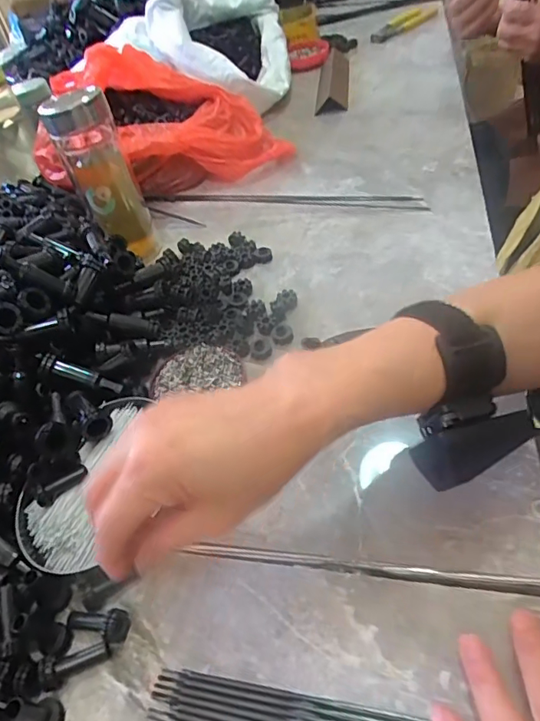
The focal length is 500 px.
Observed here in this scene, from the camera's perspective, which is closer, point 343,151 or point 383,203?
point 383,203

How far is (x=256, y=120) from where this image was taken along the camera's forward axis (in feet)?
2.35

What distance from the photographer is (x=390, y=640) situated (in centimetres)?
28.1

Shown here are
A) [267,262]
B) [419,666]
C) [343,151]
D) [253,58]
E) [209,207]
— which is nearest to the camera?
[419,666]

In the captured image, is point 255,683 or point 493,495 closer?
point 255,683

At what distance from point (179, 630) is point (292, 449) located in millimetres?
145

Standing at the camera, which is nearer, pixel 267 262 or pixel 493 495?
pixel 493 495

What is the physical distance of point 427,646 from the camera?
27.7 cm

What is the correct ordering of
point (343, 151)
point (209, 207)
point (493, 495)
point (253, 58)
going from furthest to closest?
point (253, 58)
point (343, 151)
point (209, 207)
point (493, 495)

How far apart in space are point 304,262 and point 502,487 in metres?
0.29

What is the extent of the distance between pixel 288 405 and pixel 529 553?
0.17 metres

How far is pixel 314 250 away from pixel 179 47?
1.440 ft

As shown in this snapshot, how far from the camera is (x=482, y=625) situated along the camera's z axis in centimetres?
28.0

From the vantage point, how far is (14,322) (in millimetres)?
386

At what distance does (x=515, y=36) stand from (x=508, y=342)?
580 millimetres

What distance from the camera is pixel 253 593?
31.1 centimetres

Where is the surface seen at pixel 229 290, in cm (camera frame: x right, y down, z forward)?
(-4.1, -7.0, 50.5)

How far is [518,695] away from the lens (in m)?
0.24

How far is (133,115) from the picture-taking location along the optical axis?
2.374ft

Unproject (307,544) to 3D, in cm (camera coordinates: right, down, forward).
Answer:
(2.4, 11.8, 32.6)

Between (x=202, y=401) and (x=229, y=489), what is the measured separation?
4.8 cm

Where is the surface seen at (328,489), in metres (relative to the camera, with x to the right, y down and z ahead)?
(0.040, 0.088, 0.348)

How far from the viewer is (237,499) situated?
0.25 m
